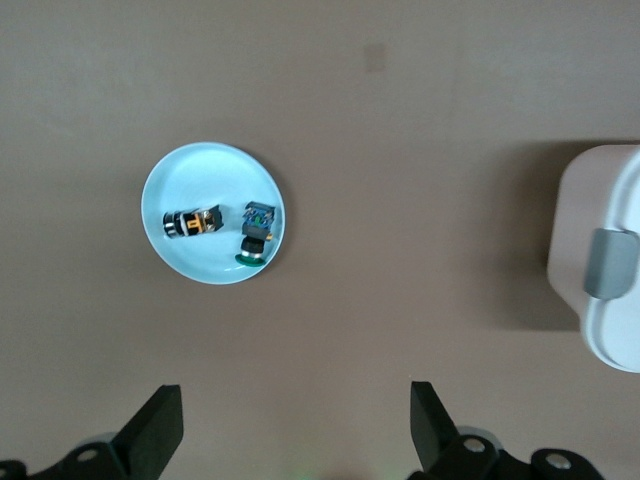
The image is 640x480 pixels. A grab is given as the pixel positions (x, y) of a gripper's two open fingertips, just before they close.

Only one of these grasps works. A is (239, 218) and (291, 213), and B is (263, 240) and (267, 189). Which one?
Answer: A

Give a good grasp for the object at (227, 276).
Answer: [[234, 239], [263, 275]]

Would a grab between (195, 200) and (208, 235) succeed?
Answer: Yes

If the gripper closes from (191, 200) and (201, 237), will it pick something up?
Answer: Yes

